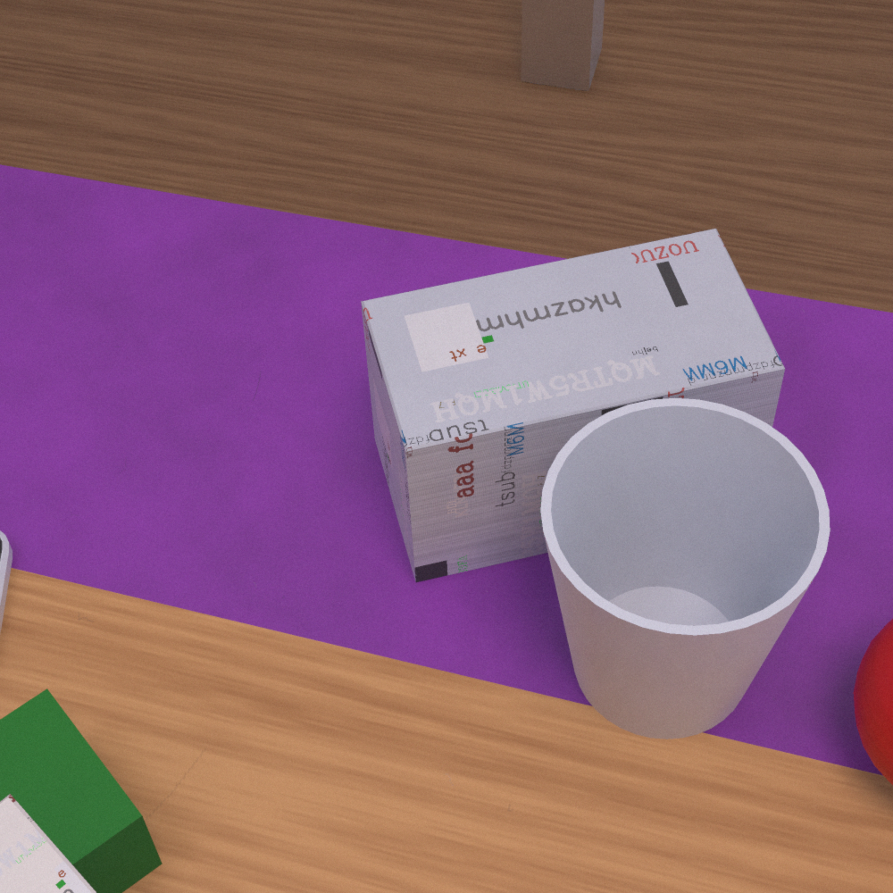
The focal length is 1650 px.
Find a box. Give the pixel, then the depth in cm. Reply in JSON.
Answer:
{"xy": [544, 378], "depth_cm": 52.3}

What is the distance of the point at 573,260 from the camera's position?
0.55 meters

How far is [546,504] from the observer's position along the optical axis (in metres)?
0.48

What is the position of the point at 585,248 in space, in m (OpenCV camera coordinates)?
(0.144, -0.206, 1.710)

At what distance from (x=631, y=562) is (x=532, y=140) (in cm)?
131.5

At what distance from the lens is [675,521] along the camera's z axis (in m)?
0.54

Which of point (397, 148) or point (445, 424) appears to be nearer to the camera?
point (445, 424)

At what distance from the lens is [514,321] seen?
0.54 metres

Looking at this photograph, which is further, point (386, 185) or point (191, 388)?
point (386, 185)

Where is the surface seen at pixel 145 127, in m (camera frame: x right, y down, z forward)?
(-0.337, -0.357, 1.840)

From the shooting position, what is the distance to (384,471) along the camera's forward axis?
59.7 centimetres

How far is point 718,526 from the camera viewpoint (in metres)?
0.53

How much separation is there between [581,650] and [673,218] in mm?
1281

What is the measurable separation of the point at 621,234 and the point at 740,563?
4.000ft

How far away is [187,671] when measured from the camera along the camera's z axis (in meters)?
0.55

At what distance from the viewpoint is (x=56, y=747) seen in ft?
1.62

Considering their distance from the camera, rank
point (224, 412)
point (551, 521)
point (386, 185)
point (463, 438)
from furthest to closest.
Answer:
point (386, 185)
point (224, 412)
point (463, 438)
point (551, 521)

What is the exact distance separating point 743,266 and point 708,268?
45.94 inches
